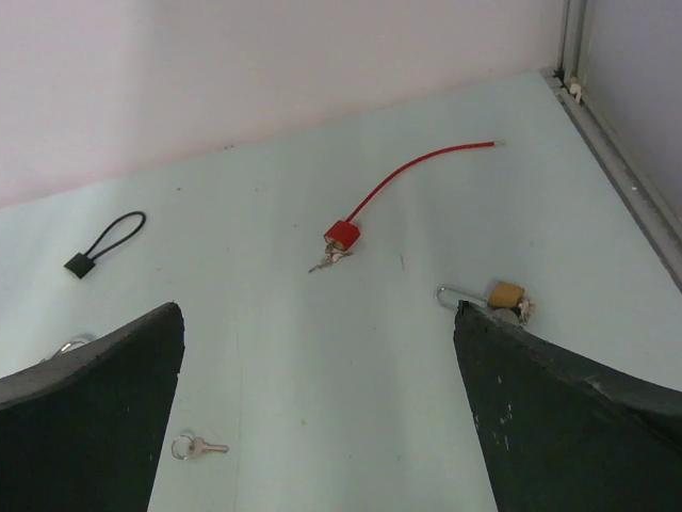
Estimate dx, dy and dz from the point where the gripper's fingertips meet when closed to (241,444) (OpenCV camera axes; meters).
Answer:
(-0.089, 0.165, 0.290)

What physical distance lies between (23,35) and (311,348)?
0.606 m

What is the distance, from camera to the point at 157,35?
2.093 feet

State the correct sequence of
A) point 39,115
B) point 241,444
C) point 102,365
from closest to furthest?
1. point 102,365
2. point 241,444
3. point 39,115

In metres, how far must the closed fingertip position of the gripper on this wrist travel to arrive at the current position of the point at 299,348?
0.353

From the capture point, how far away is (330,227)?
0.592 meters

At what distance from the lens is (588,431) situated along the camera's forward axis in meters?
0.077

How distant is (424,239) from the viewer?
0.541 metres

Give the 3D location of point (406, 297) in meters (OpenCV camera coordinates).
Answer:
(0.070, 0.044, 0.497)

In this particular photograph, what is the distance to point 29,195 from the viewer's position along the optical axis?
33.10 inches

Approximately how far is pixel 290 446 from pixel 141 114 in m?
0.578

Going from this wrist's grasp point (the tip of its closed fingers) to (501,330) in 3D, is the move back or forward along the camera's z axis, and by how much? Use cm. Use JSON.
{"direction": "back", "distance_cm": 3.4}

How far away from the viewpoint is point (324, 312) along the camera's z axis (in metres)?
0.512

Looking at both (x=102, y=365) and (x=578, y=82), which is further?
(x=578, y=82)

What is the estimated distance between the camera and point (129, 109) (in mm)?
721

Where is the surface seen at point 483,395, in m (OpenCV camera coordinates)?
(0.038, 0.038, 0.126)

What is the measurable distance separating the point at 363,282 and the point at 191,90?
0.425 meters

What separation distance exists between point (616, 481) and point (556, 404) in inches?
0.70

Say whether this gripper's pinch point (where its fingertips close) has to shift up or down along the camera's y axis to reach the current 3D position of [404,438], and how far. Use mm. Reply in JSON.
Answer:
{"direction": "down", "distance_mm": 143}

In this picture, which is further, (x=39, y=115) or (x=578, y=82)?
(x=39, y=115)

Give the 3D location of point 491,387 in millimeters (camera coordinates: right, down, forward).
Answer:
(39, 34, 120)

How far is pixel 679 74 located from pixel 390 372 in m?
0.405

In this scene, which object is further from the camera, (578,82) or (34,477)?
(578,82)

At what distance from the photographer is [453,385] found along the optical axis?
42.5 cm

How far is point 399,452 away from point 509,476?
1.033ft

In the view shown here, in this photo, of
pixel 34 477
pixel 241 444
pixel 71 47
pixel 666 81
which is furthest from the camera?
pixel 71 47

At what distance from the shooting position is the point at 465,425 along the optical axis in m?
0.400
